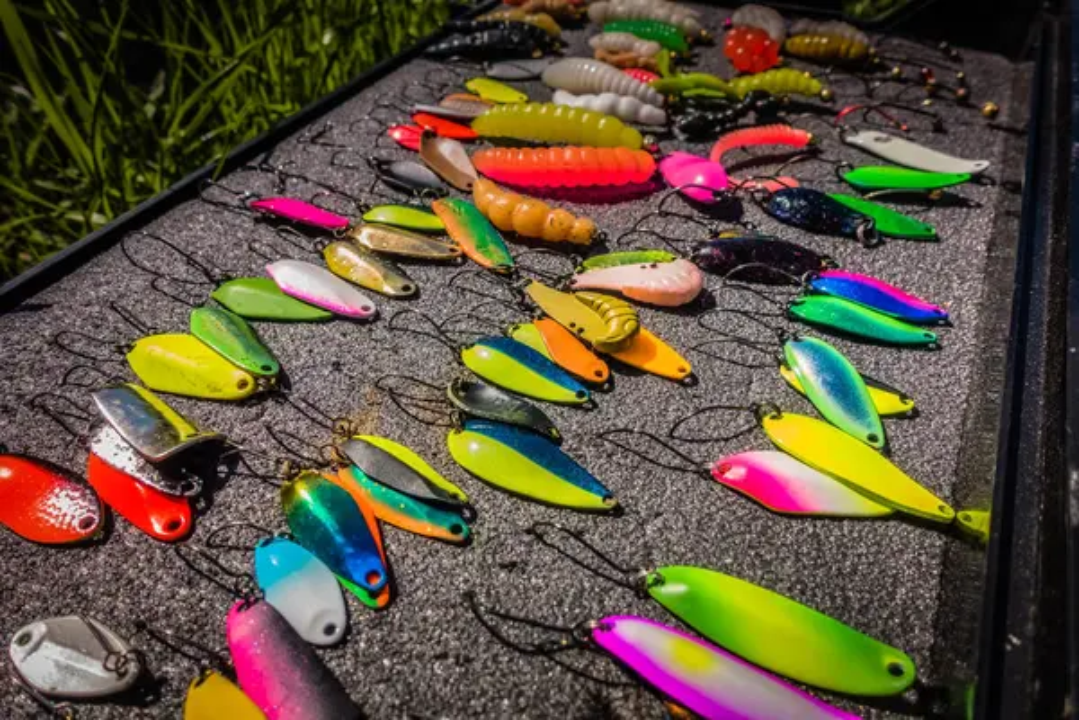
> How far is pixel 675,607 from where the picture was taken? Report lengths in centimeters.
Roughly 18.6 centimetres
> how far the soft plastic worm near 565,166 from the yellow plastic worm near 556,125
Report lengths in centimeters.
Roughly 3.0 centimetres
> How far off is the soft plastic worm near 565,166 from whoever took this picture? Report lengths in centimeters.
Roughly 27.5 centimetres
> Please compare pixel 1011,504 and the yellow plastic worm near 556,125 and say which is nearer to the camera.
Pixel 1011,504
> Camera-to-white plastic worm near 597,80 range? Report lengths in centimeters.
Roughly 33.5 centimetres
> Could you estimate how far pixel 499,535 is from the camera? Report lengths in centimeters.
Roughly 19.7 centimetres
